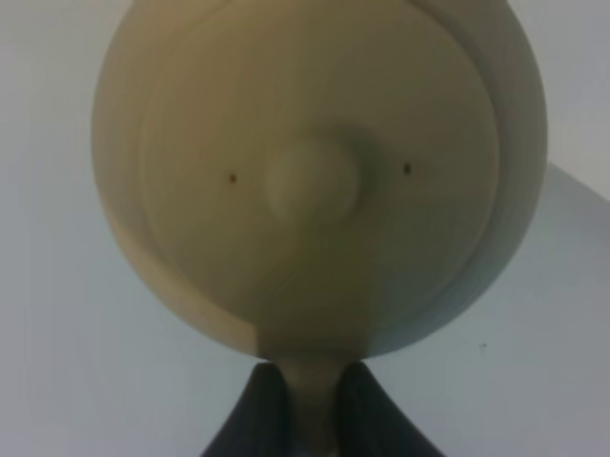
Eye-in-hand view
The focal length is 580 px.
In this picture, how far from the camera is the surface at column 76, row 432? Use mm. Maybe 284 millimetres.
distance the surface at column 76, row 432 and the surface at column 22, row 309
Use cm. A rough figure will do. Somewhere around 7 centimetres.
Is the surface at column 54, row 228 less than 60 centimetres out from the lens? Yes.
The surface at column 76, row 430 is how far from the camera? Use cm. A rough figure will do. I'd estimate 28 centimetres.
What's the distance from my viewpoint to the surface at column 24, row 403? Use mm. Around 278 millimetres.
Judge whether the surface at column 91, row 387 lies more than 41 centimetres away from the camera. No.
